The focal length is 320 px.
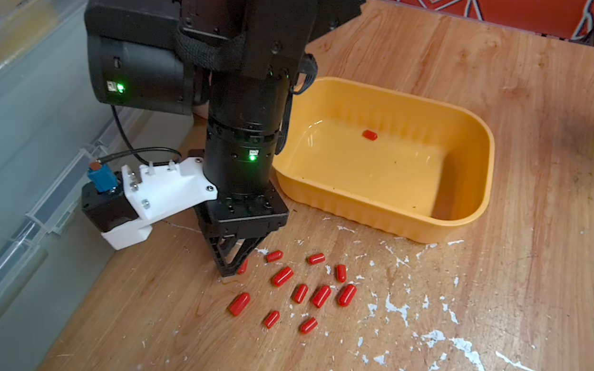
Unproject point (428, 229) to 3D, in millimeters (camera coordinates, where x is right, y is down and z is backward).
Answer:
(138, 44, -334)

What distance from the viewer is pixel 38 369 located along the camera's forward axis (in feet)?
0.991

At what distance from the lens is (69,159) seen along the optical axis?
11.59 inches

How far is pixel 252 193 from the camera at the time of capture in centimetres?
26.3

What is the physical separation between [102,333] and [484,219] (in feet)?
1.460

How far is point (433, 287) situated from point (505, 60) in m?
0.413

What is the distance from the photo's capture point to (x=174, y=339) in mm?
315

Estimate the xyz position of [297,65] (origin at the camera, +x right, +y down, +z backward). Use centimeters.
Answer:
(0.0, -6.8, -20.4)

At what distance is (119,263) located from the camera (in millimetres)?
363

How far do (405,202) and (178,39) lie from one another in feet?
1.007

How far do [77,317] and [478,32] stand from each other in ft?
2.382

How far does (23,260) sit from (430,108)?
1.465ft

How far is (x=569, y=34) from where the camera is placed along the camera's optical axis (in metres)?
0.632

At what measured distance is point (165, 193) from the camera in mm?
244

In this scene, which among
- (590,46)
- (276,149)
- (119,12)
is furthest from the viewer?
(590,46)

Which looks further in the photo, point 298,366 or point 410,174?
point 410,174

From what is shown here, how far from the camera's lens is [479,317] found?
32.1 centimetres

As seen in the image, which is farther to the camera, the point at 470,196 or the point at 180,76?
the point at 470,196

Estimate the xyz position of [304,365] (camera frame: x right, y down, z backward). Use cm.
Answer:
(0.7, 16.5, -30.0)

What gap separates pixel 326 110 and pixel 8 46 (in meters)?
0.338

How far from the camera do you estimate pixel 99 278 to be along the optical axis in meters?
0.353

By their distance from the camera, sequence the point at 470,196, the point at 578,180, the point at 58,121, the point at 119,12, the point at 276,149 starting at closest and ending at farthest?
the point at 119,12
the point at 276,149
the point at 58,121
the point at 470,196
the point at 578,180

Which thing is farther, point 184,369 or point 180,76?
point 184,369
